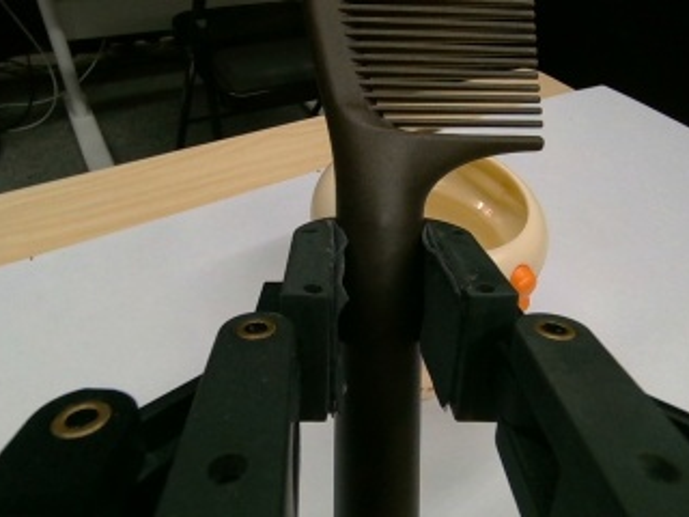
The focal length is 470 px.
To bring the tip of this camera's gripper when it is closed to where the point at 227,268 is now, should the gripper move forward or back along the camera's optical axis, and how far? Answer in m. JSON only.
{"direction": "forward", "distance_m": 0.173}

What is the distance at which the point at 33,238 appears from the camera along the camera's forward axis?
30.9 centimetres

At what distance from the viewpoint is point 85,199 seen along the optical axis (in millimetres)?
342

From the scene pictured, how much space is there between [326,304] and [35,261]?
264 millimetres

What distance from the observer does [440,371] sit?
8.7 cm

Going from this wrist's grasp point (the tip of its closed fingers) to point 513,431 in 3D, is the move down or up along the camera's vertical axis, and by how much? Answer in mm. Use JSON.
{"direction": "down", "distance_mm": 25}

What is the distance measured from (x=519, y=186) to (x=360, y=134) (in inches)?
5.19

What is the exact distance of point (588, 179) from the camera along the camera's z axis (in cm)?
39.7

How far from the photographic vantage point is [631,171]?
0.415 metres

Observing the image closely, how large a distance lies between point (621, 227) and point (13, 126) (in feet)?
5.476

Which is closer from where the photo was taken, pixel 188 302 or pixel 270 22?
pixel 188 302

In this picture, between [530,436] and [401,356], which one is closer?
[530,436]

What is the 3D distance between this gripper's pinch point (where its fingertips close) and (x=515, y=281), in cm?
8.4

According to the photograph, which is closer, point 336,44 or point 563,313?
point 336,44

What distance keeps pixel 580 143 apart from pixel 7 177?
1415 millimetres

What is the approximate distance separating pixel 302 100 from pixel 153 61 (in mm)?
1119

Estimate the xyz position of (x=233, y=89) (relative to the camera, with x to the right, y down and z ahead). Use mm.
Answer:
(-217, -331, 915)

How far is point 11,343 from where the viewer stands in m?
0.233

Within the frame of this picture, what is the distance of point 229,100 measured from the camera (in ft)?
3.030

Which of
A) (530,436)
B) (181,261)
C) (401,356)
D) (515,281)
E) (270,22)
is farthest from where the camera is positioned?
(270,22)

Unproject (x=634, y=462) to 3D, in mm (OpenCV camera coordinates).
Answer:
(30, 21, 48)

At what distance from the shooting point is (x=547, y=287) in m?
0.303

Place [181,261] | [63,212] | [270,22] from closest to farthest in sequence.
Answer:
[181,261] < [63,212] < [270,22]

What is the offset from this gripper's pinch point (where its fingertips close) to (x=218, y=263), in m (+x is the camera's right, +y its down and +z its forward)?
(-0.087, 0.001, 0.174)

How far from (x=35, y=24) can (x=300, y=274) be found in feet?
5.784

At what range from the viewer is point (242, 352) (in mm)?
67

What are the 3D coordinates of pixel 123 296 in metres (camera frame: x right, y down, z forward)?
(-0.124, 0.021, 0.262)
